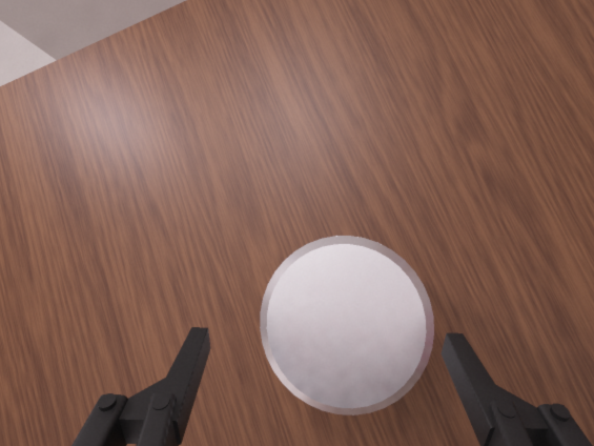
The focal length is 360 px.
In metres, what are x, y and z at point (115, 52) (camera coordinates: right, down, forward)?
(-0.159, -0.150, 0.317)

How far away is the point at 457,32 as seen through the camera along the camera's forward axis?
27.3 centimetres

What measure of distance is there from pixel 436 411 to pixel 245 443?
0.434 feet

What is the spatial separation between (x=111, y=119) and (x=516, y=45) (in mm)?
326

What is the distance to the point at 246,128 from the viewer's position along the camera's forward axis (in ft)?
0.948

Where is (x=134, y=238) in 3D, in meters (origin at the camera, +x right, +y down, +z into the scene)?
(-0.129, 0.012, 0.292)

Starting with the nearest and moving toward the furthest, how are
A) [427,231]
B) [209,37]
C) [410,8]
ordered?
1. [427,231]
2. [410,8]
3. [209,37]

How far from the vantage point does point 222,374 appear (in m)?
0.268

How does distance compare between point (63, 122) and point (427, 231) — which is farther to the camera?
point (63, 122)

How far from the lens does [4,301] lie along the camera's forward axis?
0.990ft

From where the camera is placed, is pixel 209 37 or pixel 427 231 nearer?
pixel 427 231

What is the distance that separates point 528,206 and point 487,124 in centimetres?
6.5

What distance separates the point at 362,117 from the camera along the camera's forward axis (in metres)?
0.276

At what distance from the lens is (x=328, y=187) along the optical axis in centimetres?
27.3

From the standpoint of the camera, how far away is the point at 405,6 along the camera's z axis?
28.2 cm

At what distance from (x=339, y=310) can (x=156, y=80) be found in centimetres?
25.9

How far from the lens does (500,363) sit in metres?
0.241
